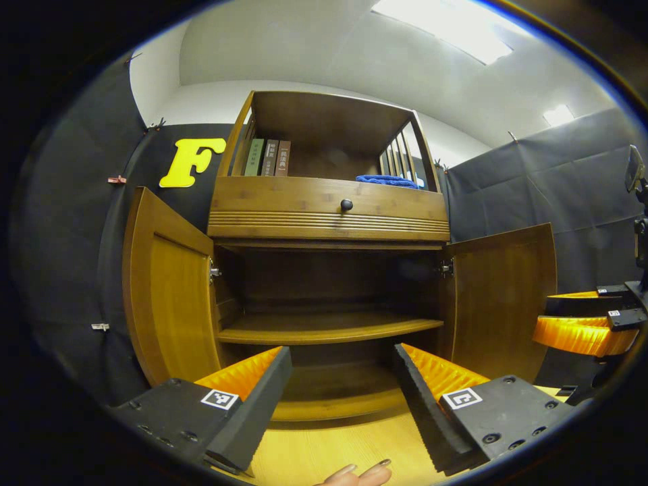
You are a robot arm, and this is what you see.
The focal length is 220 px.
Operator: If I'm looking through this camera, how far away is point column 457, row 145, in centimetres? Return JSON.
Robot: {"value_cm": 180.3}
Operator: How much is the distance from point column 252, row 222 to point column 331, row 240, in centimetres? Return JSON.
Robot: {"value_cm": 16.4}
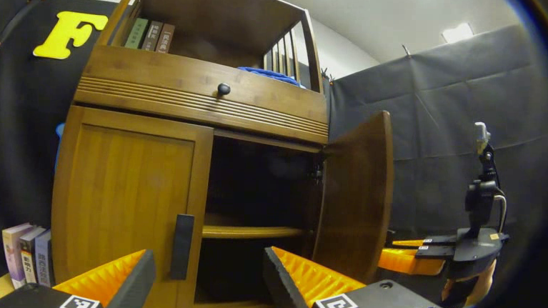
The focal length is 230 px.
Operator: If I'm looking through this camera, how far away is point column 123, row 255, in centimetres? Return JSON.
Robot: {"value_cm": 29.8}
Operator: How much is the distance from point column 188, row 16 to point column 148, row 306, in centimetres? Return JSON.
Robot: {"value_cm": 103.5}
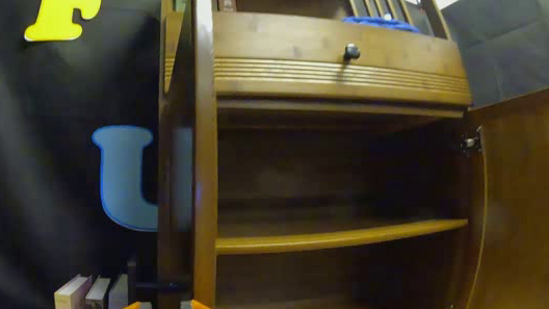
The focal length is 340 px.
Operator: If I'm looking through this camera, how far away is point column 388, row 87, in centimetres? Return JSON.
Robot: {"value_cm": 51.5}
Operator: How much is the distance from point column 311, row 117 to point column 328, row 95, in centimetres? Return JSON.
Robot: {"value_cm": 10.5}
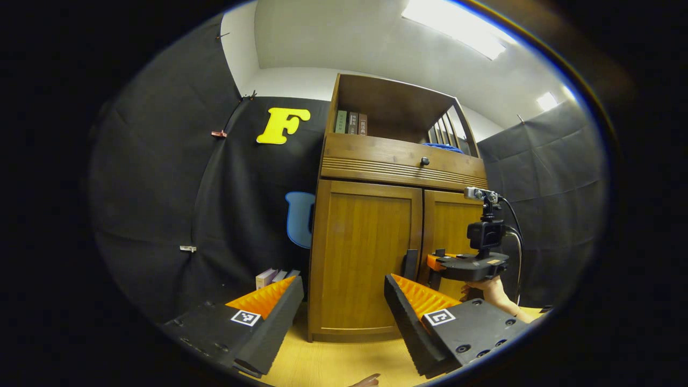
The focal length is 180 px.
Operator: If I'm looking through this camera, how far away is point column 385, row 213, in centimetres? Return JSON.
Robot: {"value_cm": 41.5}
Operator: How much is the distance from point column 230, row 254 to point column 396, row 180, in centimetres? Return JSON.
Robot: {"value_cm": 85.4}
